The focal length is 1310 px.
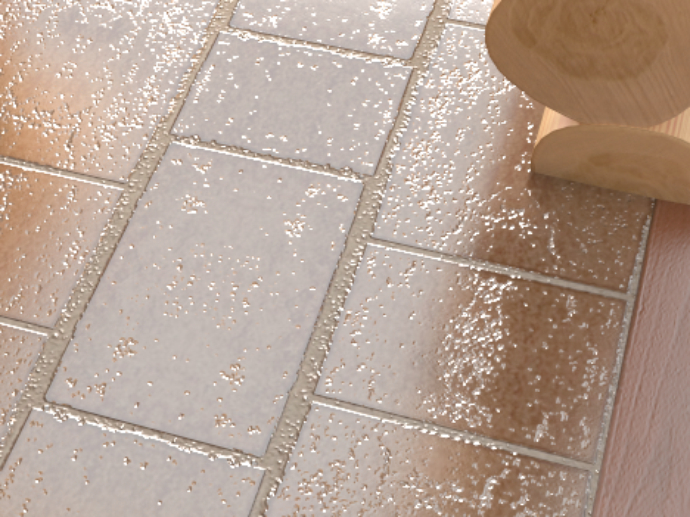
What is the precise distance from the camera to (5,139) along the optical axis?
7.23ft

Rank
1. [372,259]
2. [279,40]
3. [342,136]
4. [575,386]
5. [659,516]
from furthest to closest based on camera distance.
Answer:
1. [279,40]
2. [342,136]
3. [372,259]
4. [575,386]
5. [659,516]

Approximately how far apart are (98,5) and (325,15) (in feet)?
1.38

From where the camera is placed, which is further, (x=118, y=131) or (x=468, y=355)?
(x=118, y=131)

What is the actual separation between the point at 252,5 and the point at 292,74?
7.7 inches

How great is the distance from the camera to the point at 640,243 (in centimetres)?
205

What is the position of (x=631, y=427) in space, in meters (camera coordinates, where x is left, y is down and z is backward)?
(-0.40, 0.24, -1.85)

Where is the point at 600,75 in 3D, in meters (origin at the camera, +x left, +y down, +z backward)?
(-0.37, -0.27, -1.94)

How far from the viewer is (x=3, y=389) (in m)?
1.90

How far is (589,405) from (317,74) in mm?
778

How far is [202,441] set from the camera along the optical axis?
184 centimetres

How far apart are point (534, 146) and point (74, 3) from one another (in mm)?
901

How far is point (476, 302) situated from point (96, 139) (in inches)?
27.9

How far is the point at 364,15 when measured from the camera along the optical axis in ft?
7.79

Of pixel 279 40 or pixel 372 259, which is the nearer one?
pixel 372 259

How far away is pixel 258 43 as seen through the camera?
2.33 meters

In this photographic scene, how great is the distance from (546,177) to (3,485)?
3.21 ft

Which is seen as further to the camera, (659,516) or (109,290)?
(109,290)

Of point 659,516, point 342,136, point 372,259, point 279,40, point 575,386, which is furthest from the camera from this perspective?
point 279,40

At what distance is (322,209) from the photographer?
82.7 inches

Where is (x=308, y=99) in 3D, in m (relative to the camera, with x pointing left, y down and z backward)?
(0.06, -0.27, -2.25)

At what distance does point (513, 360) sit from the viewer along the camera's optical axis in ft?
6.31

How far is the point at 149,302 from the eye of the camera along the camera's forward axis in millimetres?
1992
